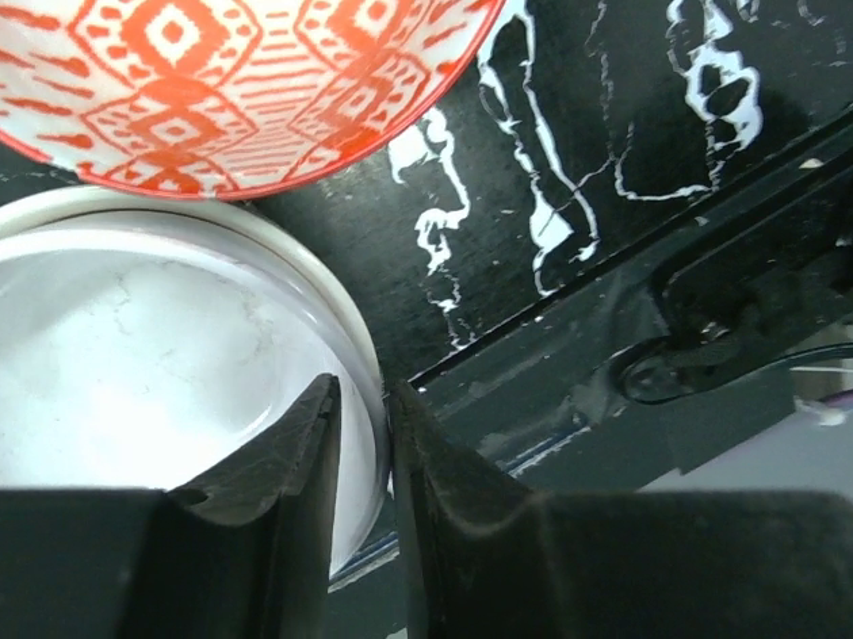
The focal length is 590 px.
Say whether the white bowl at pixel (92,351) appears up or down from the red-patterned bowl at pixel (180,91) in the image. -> Down.
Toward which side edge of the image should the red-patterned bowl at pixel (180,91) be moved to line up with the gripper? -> Right.
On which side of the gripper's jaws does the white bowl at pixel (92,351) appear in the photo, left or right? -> Left.
